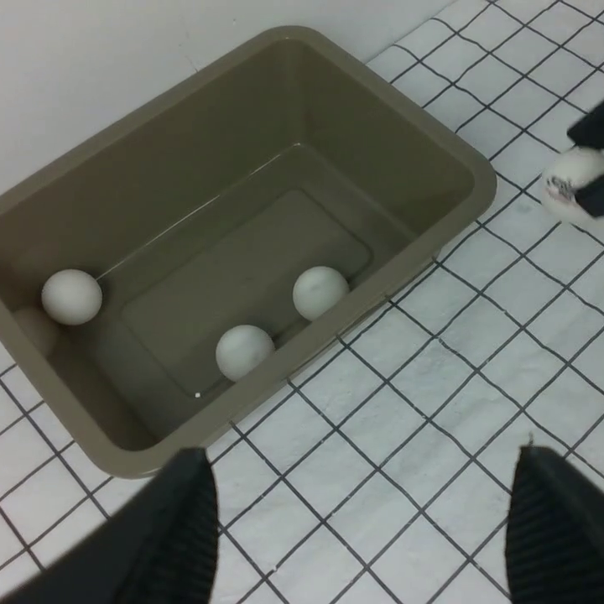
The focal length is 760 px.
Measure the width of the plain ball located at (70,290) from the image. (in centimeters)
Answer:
roughly 4cm
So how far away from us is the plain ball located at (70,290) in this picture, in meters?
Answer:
Its depth is about 0.54m.
